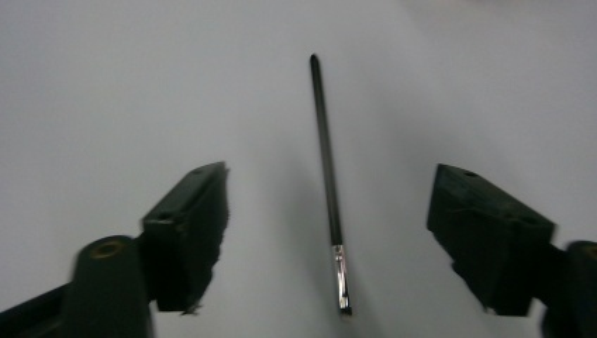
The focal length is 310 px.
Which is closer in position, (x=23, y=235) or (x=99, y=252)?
(x=99, y=252)

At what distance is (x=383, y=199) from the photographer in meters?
0.17

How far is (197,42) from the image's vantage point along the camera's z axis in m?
0.20

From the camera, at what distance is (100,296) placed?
53 millimetres

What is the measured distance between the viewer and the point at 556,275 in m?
0.06

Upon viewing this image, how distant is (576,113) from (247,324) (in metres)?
0.22

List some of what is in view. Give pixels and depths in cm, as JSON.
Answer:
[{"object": "brush", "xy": [327, 183], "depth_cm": 17.1}]

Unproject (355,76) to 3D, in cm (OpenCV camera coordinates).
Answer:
(3.6, -5.7, 18.9)

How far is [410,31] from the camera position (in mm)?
196

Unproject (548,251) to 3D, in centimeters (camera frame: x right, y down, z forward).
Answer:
(5.4, 1.8, 6.6)

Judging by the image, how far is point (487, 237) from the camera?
0.236 ft

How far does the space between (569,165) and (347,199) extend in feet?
0.42

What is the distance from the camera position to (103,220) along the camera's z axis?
0.558 ft

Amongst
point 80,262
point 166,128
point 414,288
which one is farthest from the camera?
point 166,128

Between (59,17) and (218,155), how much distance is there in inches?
5.96

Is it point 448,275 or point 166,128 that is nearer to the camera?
point 448,275

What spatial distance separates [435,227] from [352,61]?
13.0cm

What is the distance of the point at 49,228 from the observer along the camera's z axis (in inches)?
6.67
